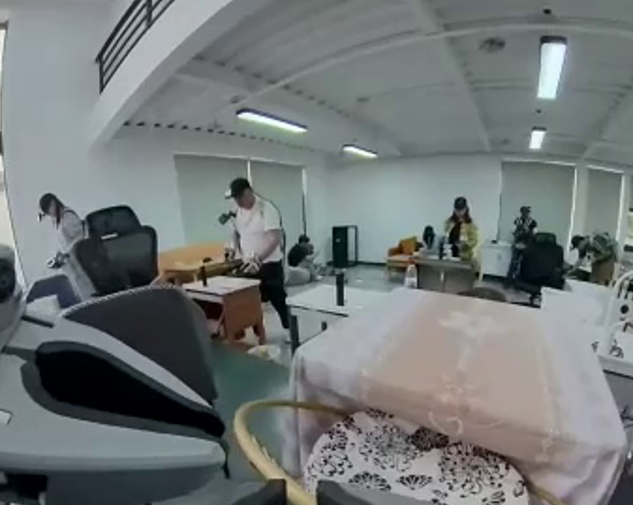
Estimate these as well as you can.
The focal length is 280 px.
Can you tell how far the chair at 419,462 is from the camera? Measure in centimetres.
The chair at 419,462 sits about 43 centimetres away.
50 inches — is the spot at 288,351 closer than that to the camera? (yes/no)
No
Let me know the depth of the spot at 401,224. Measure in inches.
Around 237 inches.
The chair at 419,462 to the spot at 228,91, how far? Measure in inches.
I get 144 inches.
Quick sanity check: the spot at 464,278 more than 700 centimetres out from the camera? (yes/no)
No
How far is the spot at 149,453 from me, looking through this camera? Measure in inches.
It's about 3 inches away.
